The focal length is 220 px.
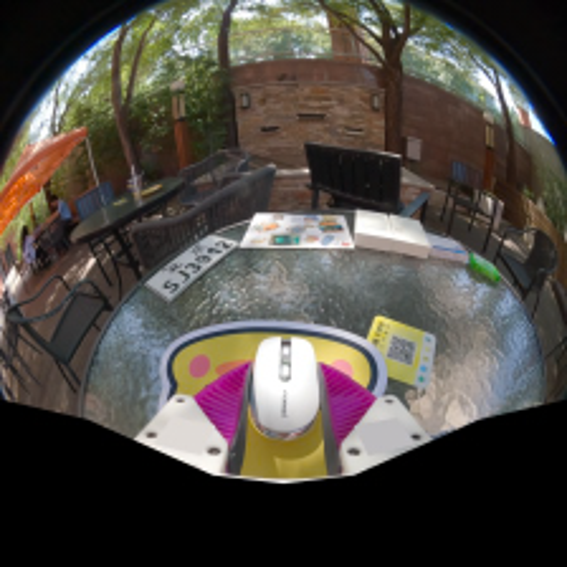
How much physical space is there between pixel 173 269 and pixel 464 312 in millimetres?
490

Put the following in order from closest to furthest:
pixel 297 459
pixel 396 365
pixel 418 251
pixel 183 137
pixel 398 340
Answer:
pixel 297 459 → pixel 396 365 → pixel 398 340 → pixel 418 251 → pixel 183 137

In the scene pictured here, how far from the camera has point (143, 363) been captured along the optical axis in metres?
0.218

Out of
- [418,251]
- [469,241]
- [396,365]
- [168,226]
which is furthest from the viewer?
[469,241]

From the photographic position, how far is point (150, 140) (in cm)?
274.2

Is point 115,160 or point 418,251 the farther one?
point 115,160

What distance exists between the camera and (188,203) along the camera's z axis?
163.2cm

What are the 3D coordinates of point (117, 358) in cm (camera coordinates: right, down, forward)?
(-22.3, 10.1, 21.9)

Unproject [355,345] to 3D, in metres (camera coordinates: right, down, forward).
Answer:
(0.080, 0.070, 0.232)

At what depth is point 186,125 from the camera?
7.998 feet

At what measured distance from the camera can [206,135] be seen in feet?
8.969

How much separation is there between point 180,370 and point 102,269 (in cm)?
196.6

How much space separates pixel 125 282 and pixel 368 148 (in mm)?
4041

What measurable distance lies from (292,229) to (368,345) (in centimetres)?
29.4

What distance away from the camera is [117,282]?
5.284 ft

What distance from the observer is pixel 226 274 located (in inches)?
13.48

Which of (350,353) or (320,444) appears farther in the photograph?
(350,353)

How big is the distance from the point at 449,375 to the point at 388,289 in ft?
0.512

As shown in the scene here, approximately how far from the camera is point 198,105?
2.310 metres

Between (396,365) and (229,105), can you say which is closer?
(396,365)

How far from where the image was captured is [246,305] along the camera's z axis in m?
0.291

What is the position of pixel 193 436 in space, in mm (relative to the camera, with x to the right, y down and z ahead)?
(-36, 62, 67)

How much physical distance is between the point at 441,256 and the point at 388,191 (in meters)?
0.515
